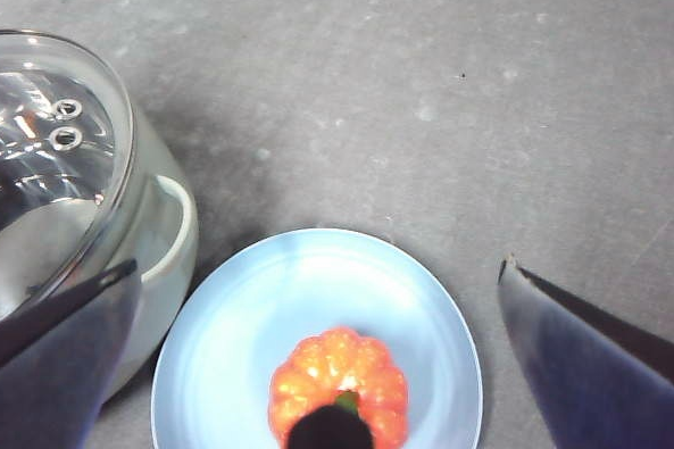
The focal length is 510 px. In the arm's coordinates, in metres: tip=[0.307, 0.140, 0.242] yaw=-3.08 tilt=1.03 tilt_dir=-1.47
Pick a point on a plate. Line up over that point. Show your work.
Plate: pixel (291, 301)
Spot straight below the gripper: (343, 444)
Error right in the image ≈ -0.035 m
Error up in the image ≈ 0.088 m
Image right, in the arm's axes = (cos(yaw), sin(yaw)) = (cos(-3.08), sin(-3.08)) = (-0.998, -0.062)
Image up, in the arm's axes = (-sin(yaw), cos(yaw)) = (0.062, -0.998)
Move = error right × image right + error up × image up = -0.035 × (-0.998, -0.062) + 0.088 × (0.062, -0.998) = (0.040, -0.086) m
Target = tip + move = (0.307, 0.140) + (0.040, -0.086) = (0.347, 0.054) m
Length of the move = √(0.040² + (-0.086)²) = 0.095 m
Lined up to begin with (within 0.02 m)? 0.095 ≥ 0.02, so no
